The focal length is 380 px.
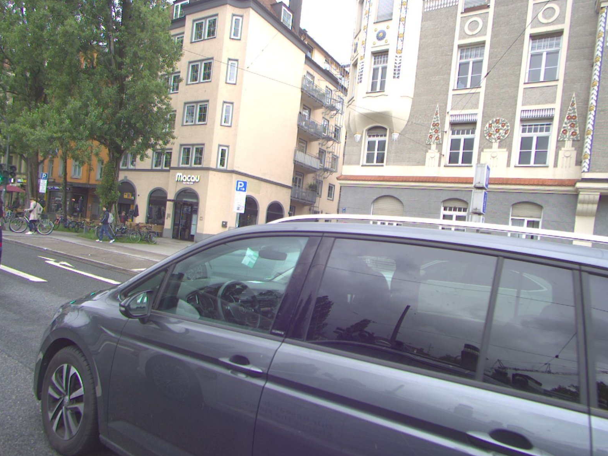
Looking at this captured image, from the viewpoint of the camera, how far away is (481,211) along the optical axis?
11903 millimetres

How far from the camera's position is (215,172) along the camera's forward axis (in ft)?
90.5

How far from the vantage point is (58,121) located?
1805 cm

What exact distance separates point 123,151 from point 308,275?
71.0 feet

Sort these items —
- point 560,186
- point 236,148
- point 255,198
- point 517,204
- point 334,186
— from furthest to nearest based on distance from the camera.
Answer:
point 334,186, point 255,198, point 236,148, point 517,204, point 560,186

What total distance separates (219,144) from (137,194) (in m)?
10.5

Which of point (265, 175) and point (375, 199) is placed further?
point (265, 175)

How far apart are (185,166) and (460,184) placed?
19.5m

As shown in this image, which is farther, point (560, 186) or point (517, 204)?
point (517, 204)

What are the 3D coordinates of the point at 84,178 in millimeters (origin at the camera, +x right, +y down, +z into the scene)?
(-20972, -4537, 37697)

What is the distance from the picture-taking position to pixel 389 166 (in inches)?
824

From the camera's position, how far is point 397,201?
68.2 ft

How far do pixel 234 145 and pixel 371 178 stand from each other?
1106 centimetres

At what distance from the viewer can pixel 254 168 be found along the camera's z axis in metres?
29.1

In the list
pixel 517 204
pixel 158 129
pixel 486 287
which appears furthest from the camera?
pixel 158 129

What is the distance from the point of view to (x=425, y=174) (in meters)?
19.8

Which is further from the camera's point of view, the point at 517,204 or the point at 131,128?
the point at 131,128

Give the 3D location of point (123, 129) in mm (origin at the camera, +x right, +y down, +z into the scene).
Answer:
(-10381, -5469, 22669)

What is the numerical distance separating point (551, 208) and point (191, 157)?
22943 mm

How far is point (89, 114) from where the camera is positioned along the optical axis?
736 inches

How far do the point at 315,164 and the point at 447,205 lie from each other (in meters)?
18.2

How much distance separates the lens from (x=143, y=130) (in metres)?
20.7

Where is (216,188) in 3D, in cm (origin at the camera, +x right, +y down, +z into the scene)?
(-623, -271, 2764)
